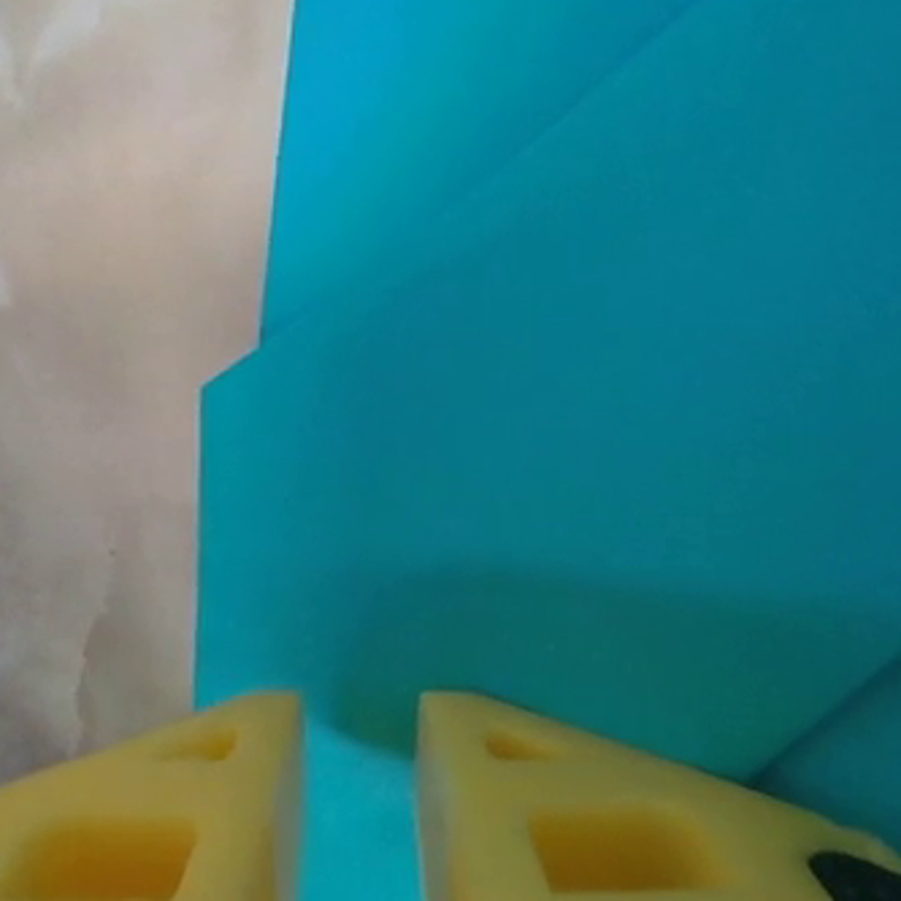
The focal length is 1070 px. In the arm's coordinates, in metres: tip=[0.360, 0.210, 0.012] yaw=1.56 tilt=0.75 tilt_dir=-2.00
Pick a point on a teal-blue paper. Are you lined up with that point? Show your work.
Teal-blue paper: pixel (856, 285)
Going straight down, the gripper lands at: (382, 731)
Error right in the picture ≈ 0.037 m
Error up in the picture ≈ 0.043 m
Picture right, in the arm's axes = (cos(yaw), sin(yaw)) = (cos(1.56), sin(1.56)) = (0.011, 1.000)
Picture up, in the arm's axes = (-sin(yaw), cos(yaw)) = (-1.000, 0.011)
Move = error right × picture right + error up × picture up = 0.037 × (0.011, 1.000) + 0.043 × (-1.000, 0.011) = (-0.043, 0.037) m
Goal = tip + move = (0.360, 0.210) + (-0.043, 0.037) = (0.317, 0.247) m
Distance to move = √((-0.043)² + 0.037²) = 0.057 m
Lined up (within 0.02 m)? 0.057 ≥ 0.02, so no
